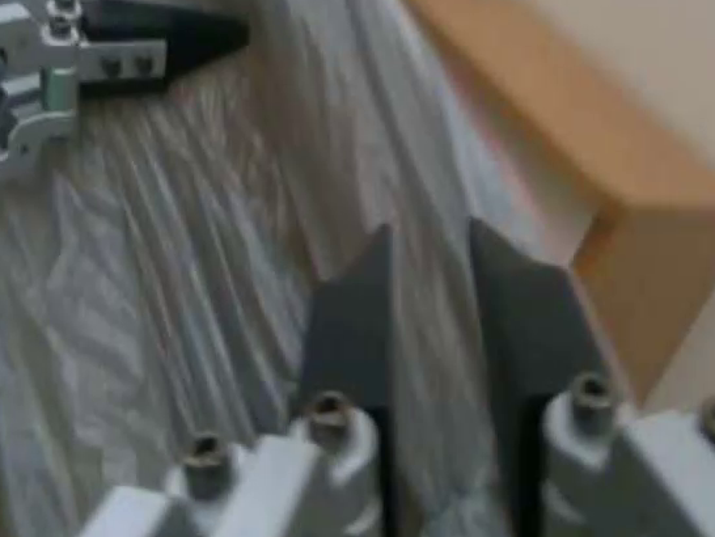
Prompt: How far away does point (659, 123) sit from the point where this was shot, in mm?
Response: The depth is 619 millimetres.

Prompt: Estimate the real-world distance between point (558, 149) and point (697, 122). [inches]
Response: About 13.6 inches, straight-line.

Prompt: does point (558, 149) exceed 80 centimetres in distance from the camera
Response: No

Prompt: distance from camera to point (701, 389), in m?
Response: About 0.639 metres from the camera.

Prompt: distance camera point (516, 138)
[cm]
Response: It's 39.8 centimetres away.

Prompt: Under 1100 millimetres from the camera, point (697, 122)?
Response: Yes

